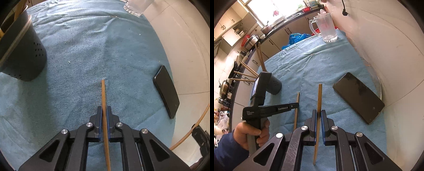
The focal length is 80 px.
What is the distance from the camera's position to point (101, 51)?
140 mm

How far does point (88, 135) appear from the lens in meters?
0.069

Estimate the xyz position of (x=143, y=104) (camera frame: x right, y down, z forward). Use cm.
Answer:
(8.2, 3.6, 15.5)

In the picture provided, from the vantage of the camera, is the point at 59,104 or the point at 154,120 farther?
the point at 154,120

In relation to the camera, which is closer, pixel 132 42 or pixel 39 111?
pixel 39 111

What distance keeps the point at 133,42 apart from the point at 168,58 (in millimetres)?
228

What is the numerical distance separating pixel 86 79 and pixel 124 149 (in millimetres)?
109

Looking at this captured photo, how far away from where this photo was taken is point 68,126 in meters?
0.110

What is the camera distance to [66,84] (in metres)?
0.118

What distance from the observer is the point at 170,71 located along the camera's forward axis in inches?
8.21

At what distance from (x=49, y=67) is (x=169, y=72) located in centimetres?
32.9

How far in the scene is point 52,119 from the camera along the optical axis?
0.341 ft

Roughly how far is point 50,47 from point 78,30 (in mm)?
67

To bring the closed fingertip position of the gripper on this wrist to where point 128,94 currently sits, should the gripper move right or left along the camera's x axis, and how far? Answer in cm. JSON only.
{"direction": "right", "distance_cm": 4.6}

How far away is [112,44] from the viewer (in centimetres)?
14.9

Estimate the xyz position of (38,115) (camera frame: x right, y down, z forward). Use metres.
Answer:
(-0.111, 0.047, 0.096)

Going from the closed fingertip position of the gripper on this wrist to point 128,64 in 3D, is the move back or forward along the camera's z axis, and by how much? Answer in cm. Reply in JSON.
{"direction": "forward", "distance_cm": 2.3}

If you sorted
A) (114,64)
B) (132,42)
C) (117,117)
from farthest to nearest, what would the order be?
1. (132,42)
2. (114,64)
3. (117,117)

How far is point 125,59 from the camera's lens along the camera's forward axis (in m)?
0.154

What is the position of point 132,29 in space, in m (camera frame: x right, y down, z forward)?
(0.081, -0.164, 0.176)

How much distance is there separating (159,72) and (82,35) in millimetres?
203

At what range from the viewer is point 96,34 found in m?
0.142

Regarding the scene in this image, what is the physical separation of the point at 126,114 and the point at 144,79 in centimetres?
8.6

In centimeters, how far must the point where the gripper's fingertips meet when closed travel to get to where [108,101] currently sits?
1.4

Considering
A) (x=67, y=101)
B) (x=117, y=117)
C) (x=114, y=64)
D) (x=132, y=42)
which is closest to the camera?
(x=117, y=117)

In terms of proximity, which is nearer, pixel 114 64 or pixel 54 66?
pixel 54 66

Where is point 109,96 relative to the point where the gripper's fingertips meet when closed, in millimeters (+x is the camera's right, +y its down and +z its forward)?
(8, -21, 5)
